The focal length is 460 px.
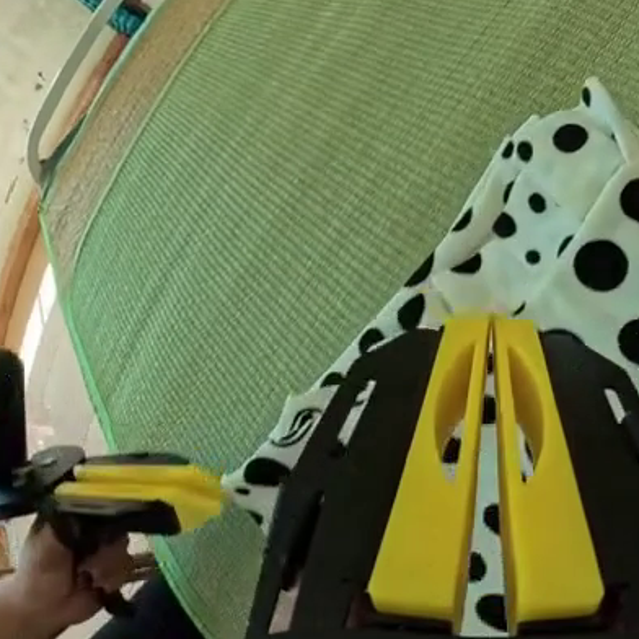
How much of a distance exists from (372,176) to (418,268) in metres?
0.085

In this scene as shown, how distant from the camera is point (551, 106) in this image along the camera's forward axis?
214 millimetres

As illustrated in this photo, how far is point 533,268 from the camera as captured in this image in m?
0.190

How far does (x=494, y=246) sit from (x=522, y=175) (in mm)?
38

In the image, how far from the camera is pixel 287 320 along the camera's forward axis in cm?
31.1

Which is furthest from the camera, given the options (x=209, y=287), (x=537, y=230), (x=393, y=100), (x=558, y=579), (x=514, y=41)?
(x=209, y=287)

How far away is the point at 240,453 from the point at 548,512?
0.275 m

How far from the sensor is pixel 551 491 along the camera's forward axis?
0.066m

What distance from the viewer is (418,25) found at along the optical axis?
29.4 centimetres

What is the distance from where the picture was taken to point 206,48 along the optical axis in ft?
1.668

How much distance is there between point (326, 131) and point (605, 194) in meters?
0.218

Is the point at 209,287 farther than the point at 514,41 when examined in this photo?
Yes

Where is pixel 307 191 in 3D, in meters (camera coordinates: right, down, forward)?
(-0.011, -0.090, 0.325)

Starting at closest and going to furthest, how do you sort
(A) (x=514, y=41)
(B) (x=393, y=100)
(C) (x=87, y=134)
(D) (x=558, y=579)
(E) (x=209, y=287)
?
(D) (x=558, y=579)
(A) (x=514, y=41)
(B) (x=393, y=100)
(E) (x=209, y=287)
(C) (x=87, y=134)

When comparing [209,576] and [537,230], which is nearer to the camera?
[537,230]

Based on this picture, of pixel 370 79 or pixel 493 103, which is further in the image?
pixel 370 79

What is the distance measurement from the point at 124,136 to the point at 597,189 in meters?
0.607

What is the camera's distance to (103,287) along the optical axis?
51.8 centimetres

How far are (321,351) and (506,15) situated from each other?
0.817 feet

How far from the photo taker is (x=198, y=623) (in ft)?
1.032

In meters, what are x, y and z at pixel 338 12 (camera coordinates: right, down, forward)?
(-0.002, -0.267, 0.359)

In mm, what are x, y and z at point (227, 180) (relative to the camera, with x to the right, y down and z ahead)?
(-84, -118, 397)

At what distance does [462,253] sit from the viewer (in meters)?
0.218
